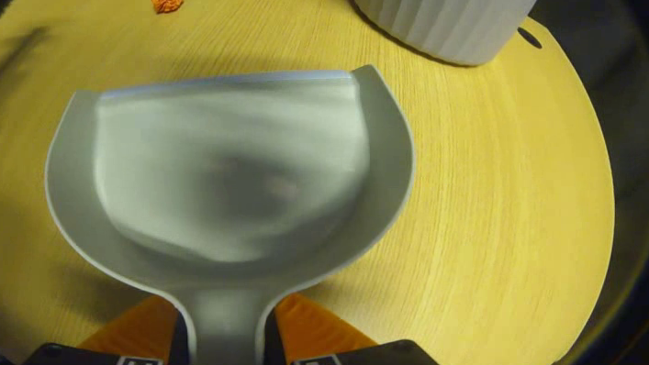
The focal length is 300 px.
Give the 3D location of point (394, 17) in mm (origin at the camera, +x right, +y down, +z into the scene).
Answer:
(80, -166, 231)

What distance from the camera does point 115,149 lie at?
0.152m

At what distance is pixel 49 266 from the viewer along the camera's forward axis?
0.409 feet

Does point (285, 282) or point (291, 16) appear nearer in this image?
point (285, 282)

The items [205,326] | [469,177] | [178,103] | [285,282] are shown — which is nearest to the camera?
[205,326]

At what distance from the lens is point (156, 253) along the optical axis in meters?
0.141

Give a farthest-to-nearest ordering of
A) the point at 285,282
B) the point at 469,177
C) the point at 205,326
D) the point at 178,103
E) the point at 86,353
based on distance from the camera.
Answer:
the point at 469,177 > the point at 178,103 > the point at 285,282 > the point at 205,326 > the point at 86,353

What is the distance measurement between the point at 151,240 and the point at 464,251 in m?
0.204

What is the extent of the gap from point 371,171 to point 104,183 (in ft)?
0.548

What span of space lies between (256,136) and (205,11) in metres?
0.191

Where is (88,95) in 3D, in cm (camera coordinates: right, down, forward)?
(-15.9, -6.9, 14.6)

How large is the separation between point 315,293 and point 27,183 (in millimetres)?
231

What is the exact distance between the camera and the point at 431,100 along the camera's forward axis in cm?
23.1

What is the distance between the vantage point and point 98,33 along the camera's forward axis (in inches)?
8.00

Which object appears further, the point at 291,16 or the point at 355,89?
the point at 291,16

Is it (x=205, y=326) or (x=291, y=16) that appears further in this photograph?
(x=291, y=16)

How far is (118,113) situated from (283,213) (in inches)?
5.28

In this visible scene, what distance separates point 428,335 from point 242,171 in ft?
0.568

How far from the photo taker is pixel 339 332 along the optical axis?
0.102 metres

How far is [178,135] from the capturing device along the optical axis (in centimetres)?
16.3

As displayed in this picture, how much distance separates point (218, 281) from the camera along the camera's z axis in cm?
13.2

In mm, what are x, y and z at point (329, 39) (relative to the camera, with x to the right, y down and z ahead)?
(13, -144, 240)

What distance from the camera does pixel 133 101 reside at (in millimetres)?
159
